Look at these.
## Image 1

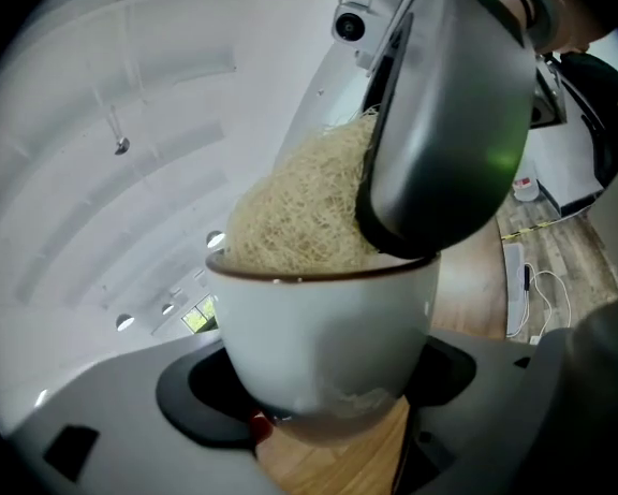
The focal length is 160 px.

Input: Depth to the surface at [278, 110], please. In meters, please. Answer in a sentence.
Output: Along the camera's viewing axis, the surface at [278, 110] is 1.69 meters out.
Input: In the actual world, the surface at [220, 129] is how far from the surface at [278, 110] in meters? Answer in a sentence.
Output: The distance separating the surface at [220, 129] and the surface at [278, 110] is roughly 1.74 meters.
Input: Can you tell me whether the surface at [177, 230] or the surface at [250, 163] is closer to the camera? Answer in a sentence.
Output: Comparing the surface at [177, 230] with the surface at [250, 163], the nearer to the camera is the surface at [250, 163].
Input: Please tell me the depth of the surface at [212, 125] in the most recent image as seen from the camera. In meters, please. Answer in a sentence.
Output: The range from the camera to the surface at [212, 125] in the most recent image is 2.40 meters.
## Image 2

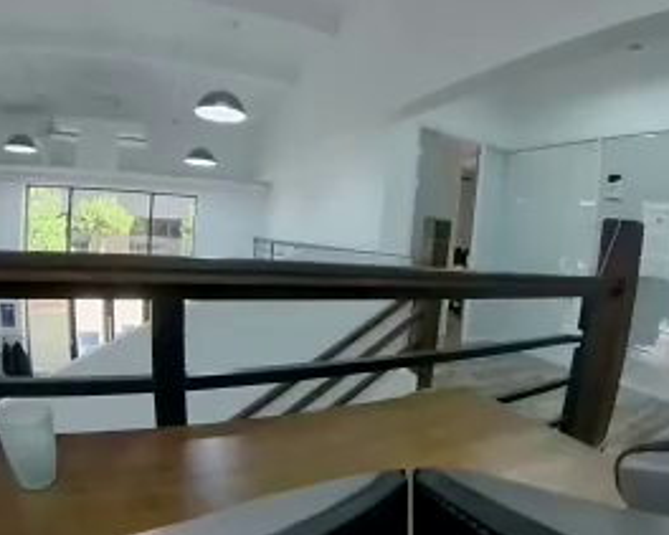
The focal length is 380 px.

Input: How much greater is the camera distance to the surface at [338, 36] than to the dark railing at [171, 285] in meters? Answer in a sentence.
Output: In this image, the surface at [338, 36] is behind the dark railing at [171, 285] by roughly 3.25 meters.
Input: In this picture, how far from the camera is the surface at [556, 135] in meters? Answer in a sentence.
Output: The range from the camera to the surface at [556, 135] is 3.71 meters.
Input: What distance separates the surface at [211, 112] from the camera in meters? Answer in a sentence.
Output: The surface at [211, 112] has a depth from the camera of 3.68 meters.
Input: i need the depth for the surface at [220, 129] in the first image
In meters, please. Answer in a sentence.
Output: The surface at [220, 129] in the first image lies at roughly 2.60 meters from the camera.
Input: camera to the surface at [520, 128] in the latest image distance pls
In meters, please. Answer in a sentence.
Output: The camera's distance to the surface at [520, 128] in the latest image comes out to 4.10 meters.
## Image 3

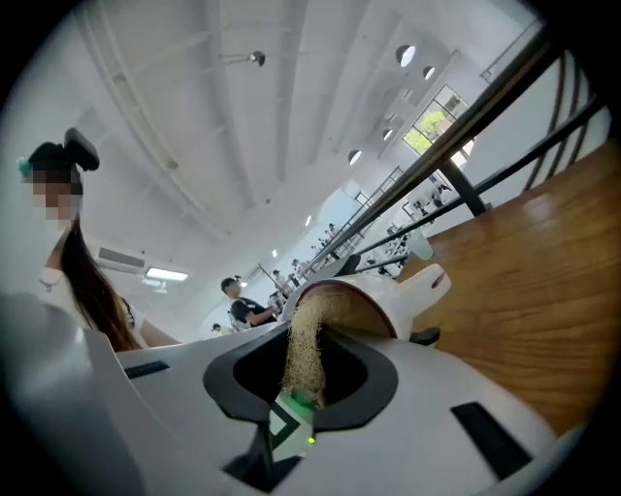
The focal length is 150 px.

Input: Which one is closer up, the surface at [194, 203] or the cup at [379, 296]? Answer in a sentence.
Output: In the comparison between the surface at [194, 203] and the cup at [379, 296], the closer to the camera is the cup at [379, 296].
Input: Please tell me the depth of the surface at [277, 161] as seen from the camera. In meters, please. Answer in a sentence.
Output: In this image, the depth of the surface at [277, 161] is roughly 3.33 meters.
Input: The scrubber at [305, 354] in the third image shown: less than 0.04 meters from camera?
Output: Nope.
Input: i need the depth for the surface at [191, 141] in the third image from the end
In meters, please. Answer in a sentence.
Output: In camera coordinates, the surface at [191, 141] in the third image from the end has a depth of 2.34 meters.
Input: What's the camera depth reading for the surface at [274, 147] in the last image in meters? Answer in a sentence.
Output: Relative to the camera, the surface at [274, 147] in the last image sits at a depth of 2.95 meters.
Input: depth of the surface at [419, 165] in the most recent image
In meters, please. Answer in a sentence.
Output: From where the picture was taken, the surface at [419, 165] in the most recent image is about 0.44 meters away.
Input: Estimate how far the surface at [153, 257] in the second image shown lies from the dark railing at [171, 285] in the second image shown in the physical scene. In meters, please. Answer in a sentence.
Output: A straight line from the dark railing at [171, 285] in the second image shown to the surface at [153, 257] in the second image shown would be 0.06 meters long.
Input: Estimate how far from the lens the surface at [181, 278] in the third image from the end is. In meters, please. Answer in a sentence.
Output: The camera is separated from the surface at [181, 278] in the third image from the end by 4.67 meters.
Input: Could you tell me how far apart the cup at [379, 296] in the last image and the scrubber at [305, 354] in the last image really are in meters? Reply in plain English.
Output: Straight-line distance, the cup at [379, 296] in the last image to the scrubber at [305, 354] in the last image: 0.06 meters.
